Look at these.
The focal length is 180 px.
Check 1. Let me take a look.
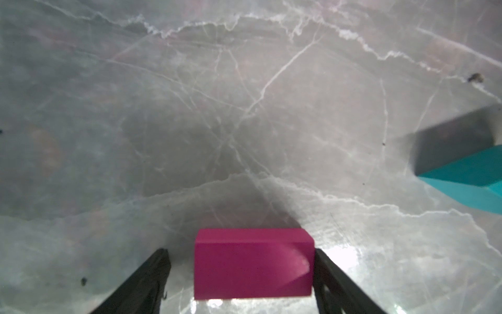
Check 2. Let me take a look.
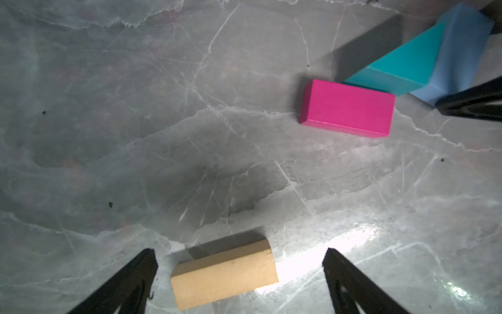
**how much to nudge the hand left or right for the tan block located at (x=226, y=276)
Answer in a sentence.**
My estimate is 1.4 centimeters left.

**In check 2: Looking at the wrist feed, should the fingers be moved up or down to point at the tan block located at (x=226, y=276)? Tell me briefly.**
Looks like down.

